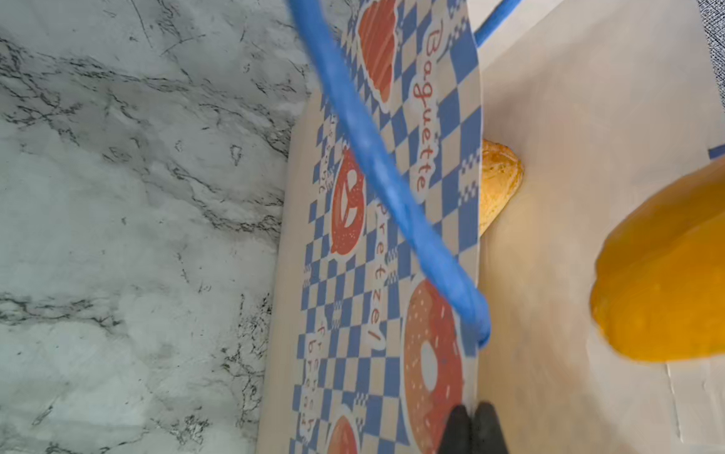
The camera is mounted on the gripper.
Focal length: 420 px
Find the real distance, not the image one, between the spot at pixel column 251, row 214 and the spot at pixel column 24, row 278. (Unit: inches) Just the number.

4.9

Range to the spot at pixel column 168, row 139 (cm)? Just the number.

34.1

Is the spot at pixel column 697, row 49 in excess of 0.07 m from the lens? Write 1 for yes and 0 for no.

1

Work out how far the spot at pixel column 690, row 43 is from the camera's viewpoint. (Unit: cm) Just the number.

15.5

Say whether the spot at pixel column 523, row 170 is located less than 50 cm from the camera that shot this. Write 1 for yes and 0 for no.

1

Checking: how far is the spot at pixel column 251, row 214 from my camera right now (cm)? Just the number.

35.0

